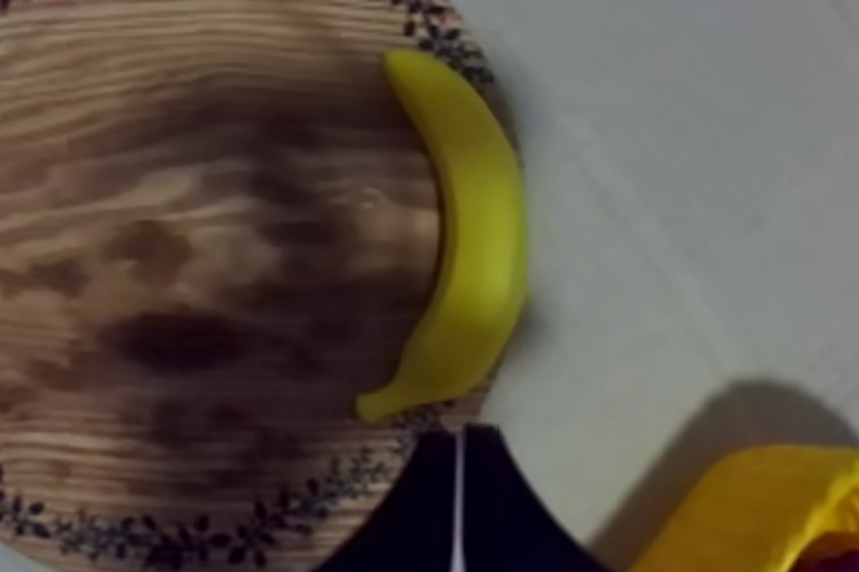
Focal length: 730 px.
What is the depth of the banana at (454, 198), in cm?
28.3
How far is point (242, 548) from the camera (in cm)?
27.1
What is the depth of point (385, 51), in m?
0.296
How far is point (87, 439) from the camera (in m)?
0.261
